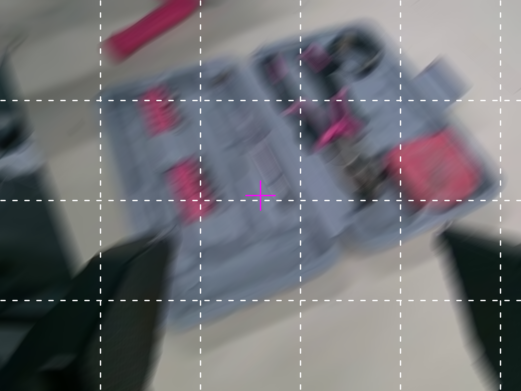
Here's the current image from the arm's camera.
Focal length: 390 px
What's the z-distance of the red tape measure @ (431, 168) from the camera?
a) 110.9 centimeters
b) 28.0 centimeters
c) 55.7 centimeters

b) 28.0 centimeters

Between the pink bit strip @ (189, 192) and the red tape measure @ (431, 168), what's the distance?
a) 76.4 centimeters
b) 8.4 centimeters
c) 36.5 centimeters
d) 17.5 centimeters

d) 17.5 centimeters

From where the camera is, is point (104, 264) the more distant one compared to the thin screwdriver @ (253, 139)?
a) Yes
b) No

b) No

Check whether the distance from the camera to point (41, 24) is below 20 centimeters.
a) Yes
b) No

b) No

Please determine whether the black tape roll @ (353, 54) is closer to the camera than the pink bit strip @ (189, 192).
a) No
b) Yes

a) No

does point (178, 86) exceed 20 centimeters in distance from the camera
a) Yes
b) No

a) Yes

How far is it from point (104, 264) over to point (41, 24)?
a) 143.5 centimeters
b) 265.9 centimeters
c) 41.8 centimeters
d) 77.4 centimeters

c) 41.8 centimeters

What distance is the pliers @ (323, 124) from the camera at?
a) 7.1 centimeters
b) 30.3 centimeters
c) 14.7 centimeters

b) 30.3 centimeters

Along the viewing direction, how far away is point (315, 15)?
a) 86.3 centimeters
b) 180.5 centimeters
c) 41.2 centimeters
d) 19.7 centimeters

c) 41.2 centimeters

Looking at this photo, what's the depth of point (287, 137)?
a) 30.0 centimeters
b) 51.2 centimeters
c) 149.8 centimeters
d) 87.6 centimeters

a) 30.0 centimeters

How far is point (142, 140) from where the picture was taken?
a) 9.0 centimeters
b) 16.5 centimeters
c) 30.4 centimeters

c) 30.4 centimeters

